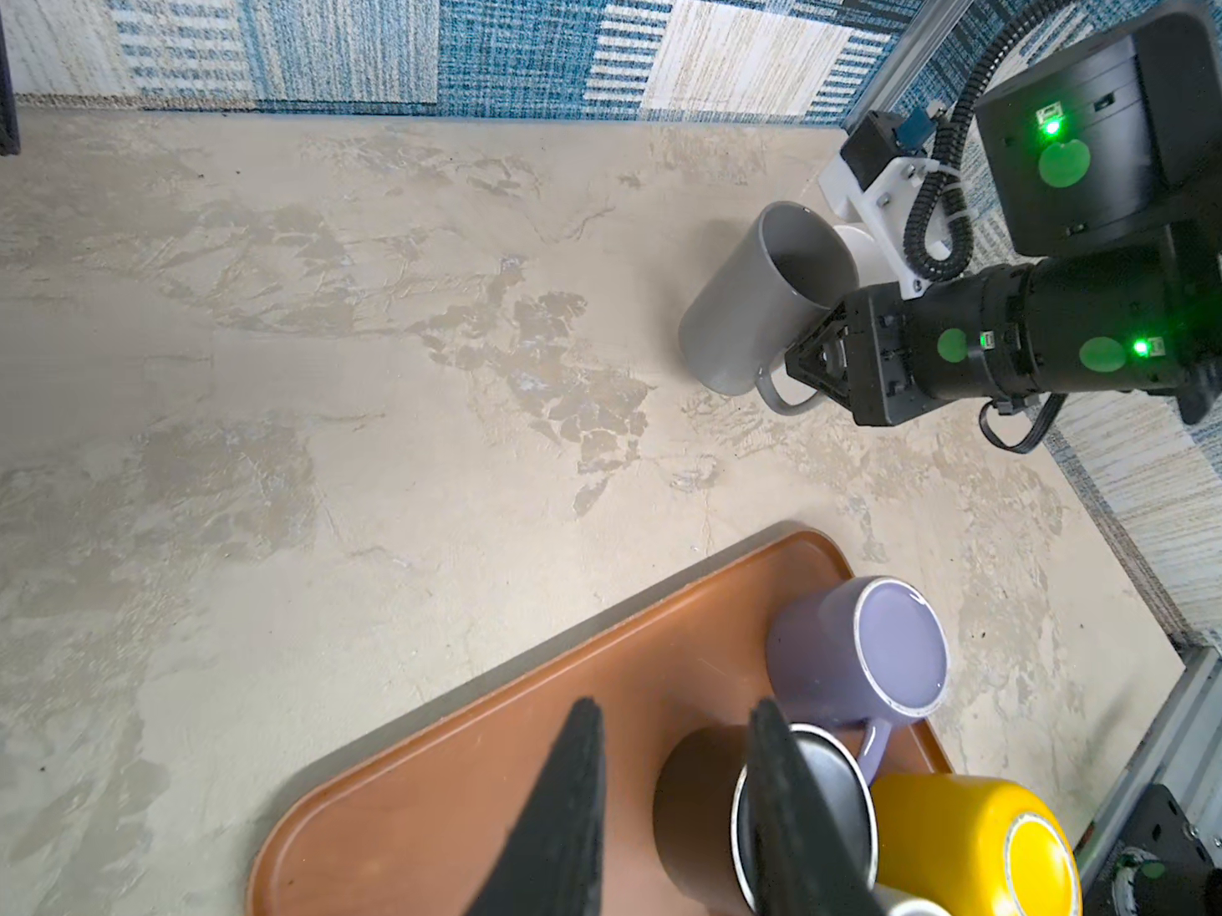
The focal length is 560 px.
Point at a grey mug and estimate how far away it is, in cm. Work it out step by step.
Location: (768, 304)
Opposite edges: (739, 394), (803, 206)
Apparent size = sqrt((803 - 739)^2 + (394 - 206)^2) = 199 px
Physical size: about 13.7 cm
Depth = focal length * physical size / apparent size = 560 * 13.7 / 199 = 38.6 cm
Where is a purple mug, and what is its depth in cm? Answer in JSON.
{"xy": [857, 652], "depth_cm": 31.9}
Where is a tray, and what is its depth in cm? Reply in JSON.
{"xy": [379, 854], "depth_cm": 26.6}
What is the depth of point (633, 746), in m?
0.33
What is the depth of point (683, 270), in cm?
51.8
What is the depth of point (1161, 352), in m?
0.20
